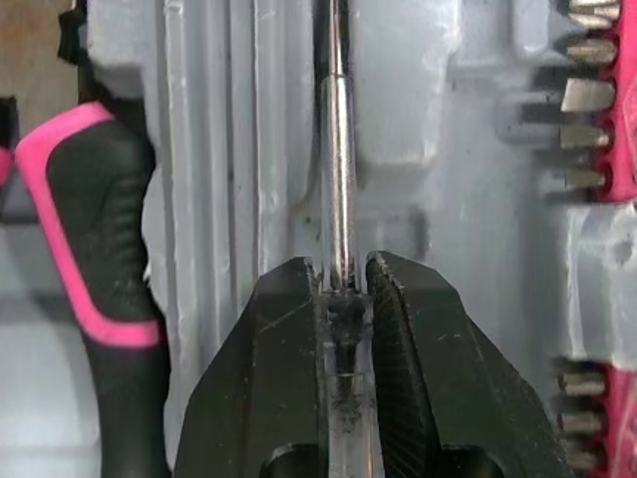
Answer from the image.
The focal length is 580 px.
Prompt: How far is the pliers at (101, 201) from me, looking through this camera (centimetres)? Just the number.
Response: 10.0

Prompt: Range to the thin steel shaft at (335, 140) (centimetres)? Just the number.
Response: 10.3

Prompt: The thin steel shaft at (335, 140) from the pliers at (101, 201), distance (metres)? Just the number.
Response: 0.043

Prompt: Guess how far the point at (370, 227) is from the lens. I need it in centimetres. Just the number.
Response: 11.2

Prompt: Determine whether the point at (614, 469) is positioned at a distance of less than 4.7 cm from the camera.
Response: no

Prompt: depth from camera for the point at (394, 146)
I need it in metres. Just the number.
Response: 0.104

